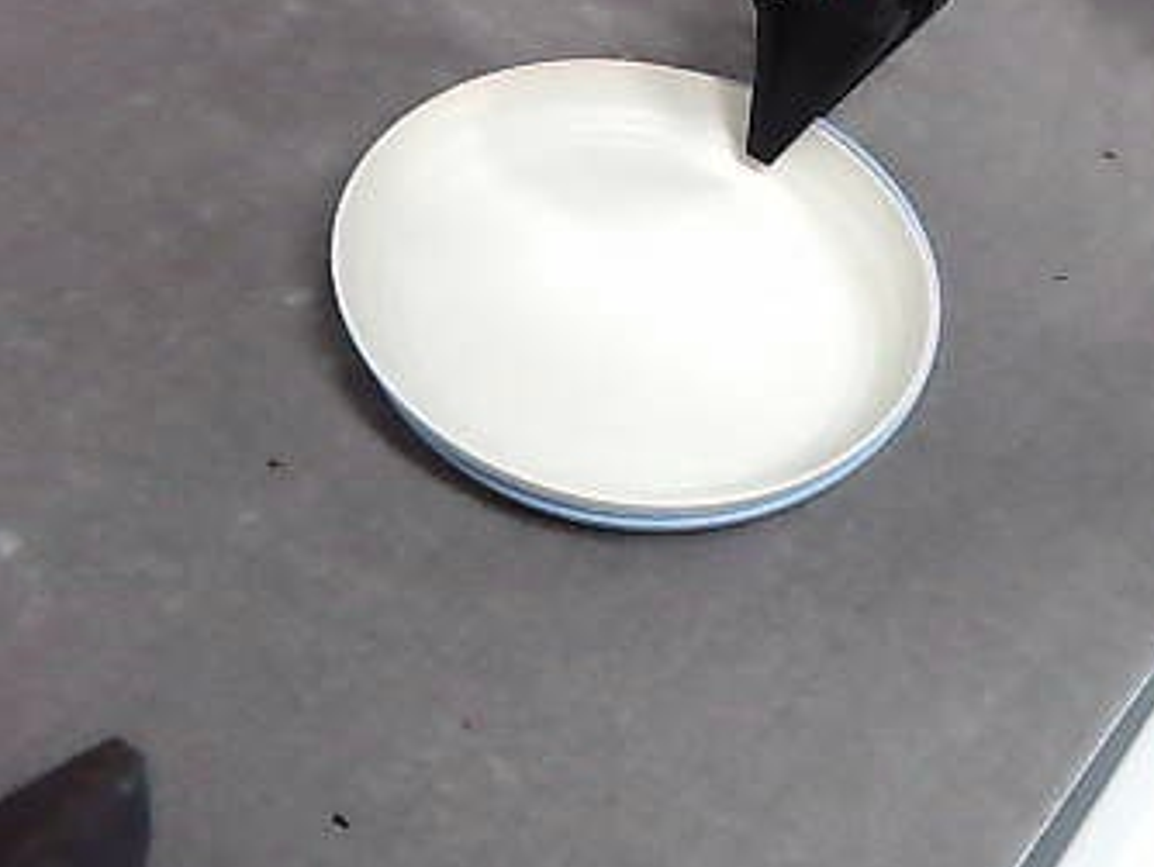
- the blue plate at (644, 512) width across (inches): 8.0
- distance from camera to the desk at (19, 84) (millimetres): 580
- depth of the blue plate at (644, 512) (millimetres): 488
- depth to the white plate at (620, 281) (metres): 0.548
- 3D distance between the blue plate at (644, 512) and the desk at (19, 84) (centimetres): 29.4
